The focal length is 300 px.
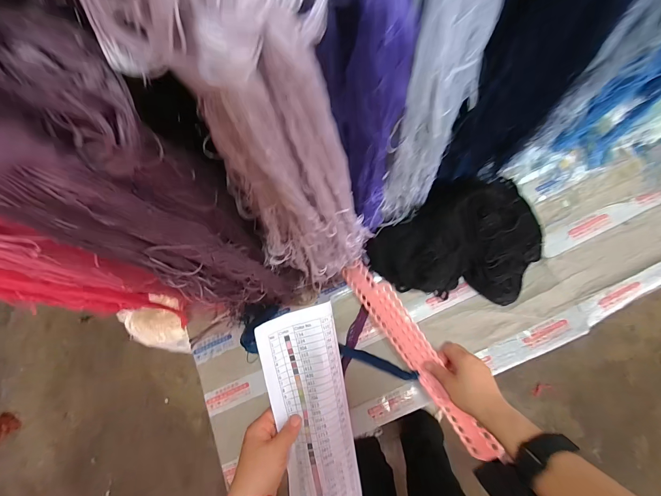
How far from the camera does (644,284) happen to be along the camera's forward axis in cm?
58.1

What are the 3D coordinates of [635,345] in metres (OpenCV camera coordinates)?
(1.132, 0.361, 1.107)

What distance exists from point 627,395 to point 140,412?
5.821ft

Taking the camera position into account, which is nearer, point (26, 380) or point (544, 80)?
point (544, 80)

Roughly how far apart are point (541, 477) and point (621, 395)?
1.183 m

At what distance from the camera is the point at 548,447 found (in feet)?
1.069

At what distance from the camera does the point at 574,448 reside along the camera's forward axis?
31.9 centimetres

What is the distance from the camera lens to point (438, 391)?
1.572ft

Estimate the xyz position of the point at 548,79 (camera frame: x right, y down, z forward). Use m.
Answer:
(0.222, -0.172, 0.304)

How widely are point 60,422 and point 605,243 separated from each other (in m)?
1.773

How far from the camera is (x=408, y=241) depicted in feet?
1.903

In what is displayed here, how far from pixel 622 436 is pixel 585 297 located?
0.919 m

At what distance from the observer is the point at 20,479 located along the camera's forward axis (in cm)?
101.3

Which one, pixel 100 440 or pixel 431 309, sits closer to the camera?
pixel 431 309

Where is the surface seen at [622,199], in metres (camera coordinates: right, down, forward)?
(0.622, -0.104, 0.635)

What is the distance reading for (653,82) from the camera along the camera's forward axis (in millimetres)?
486

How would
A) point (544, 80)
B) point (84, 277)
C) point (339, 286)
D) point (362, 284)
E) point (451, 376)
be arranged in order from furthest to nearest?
point (339, 286) → point (362, 284) → point (451, 376) → point (544, 80) → point (84, 277)

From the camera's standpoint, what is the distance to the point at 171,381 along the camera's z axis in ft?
3.697

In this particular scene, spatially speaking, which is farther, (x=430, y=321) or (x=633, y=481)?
(x=633, y=481)

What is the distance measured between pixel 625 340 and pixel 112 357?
1.955 metres

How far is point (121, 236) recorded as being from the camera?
179 mm

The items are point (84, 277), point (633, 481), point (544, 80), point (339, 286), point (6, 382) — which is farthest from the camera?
point (6, 382)

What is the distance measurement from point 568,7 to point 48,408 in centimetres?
174.5
